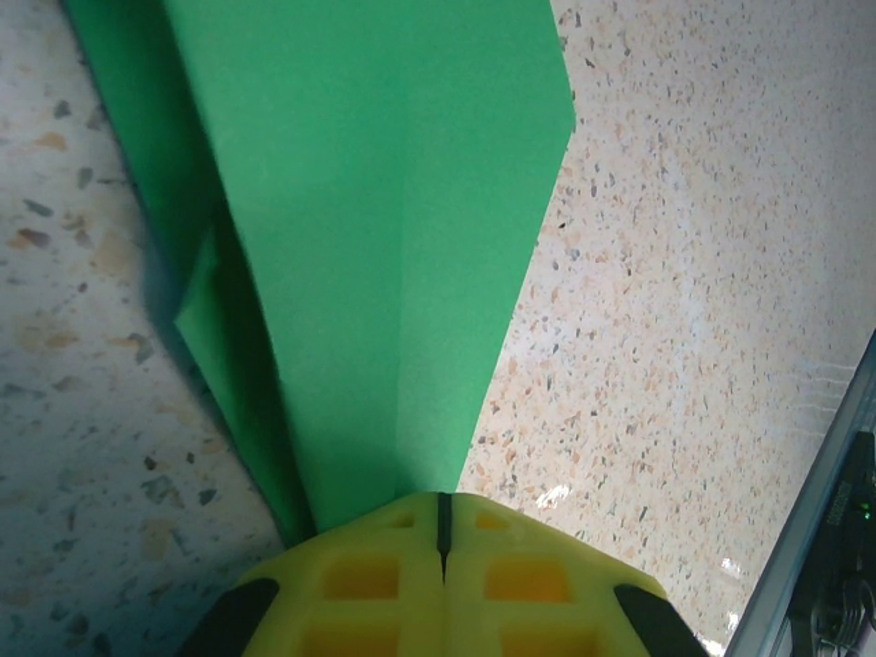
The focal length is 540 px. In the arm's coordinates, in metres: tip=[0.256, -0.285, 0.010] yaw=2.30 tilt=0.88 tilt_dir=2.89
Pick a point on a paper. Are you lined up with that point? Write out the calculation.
Paper: at (368, 247)
Going straight down, the gripper lands at: (428, 516)
Gap right in the picture ≈ -0.013 m
Gap up in the picture ≈ 0.047 m
Picture right, in the arm's axes = (cos(yaw), sin(yaw)) = (cos(2.30), sin(2.30)) = (-0.666, 0.746)
Picture up, in the arm's axes = (-sin(yaw), cos(yaw)) = (-0.746, -0.666)
Move = gap right × picture right + gap up × picture up = -0.013 × (-0.666, 0.746) + 0.047 × (-0.746, -0.666) = (-0.026, -0.041) m
New position = tip + move = (0.256, -0.285) + (-0.026, -0.041) = (0.230, -0.326) m
Distance to move = √((-0.026)² + (-0.041)²) = 0.049 m
Lined up (within 0.02 m)? 0.049 ≥ 0.02, so no
